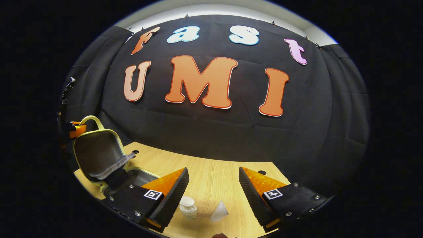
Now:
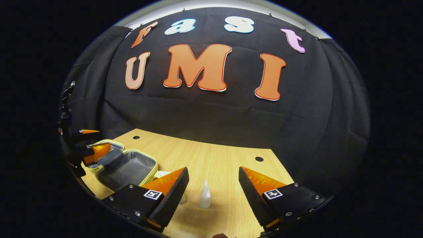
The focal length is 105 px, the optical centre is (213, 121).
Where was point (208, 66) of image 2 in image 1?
[213, 81]
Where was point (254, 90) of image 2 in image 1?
[259, 107]
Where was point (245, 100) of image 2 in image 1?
[249, 117]
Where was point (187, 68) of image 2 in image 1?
[191, 83]
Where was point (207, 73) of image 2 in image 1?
[211, 89]
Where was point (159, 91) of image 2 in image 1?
[160, 105]
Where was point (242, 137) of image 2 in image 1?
[244, 152]
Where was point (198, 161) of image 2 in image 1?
[203, 177]
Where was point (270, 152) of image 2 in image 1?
[272, 165]
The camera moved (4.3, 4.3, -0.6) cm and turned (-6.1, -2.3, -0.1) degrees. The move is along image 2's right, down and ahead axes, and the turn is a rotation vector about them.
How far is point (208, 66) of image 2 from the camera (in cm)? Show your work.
Match in image 1: (213, 81)
Lens distortion: too large to triangulate
Estimated depth ≈ 46.5 cm
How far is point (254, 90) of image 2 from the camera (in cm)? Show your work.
Match in image 1: (259, 107)
Lens distortion: too large to triangulate
Estimated depth ≈ 48.3 cm
